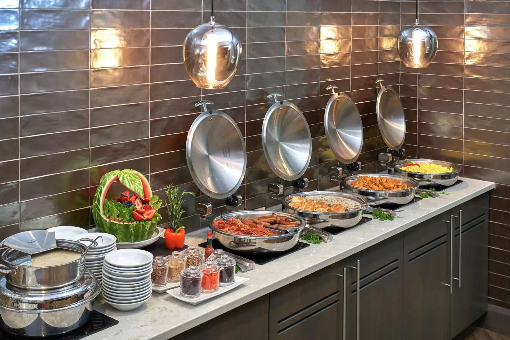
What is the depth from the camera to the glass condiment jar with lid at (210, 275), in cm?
225.4
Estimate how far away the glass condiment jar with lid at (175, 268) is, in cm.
234.8
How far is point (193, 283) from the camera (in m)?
2.19
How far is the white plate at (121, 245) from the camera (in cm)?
251.6
